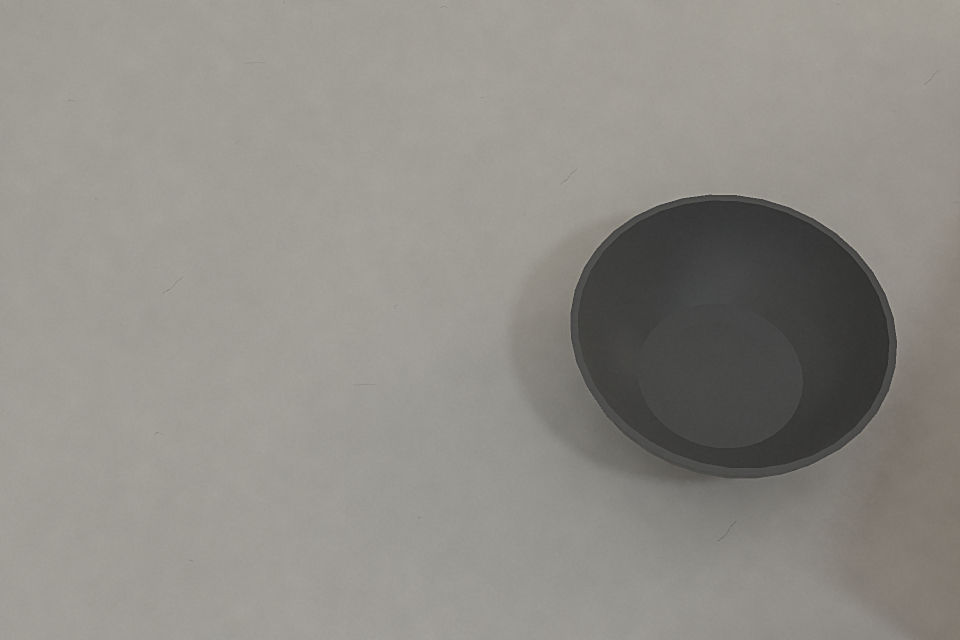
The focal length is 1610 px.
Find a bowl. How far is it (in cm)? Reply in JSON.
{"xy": [733, 336], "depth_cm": 67.9}
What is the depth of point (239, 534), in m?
0.636
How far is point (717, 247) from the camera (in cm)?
68.0
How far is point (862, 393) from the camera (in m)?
0.637
